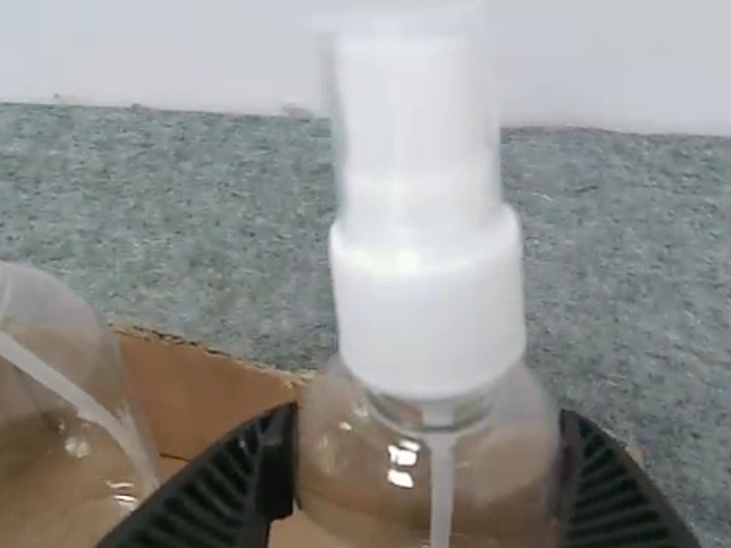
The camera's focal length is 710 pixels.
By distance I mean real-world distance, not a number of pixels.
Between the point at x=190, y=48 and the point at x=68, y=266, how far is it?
The point at x=68, y=266 and the point at x=190, y=48 are 0.124 m apart.
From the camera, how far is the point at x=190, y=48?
The distance from the camera to the point at x=190, y=48 is 0.364 m.
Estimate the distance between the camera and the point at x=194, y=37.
The depth of the point at x=194, y=37 is 0.360 m.
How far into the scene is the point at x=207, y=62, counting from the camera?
From the viewpoint of this photo, the point at x=207, y=62 is 0.370 m away.
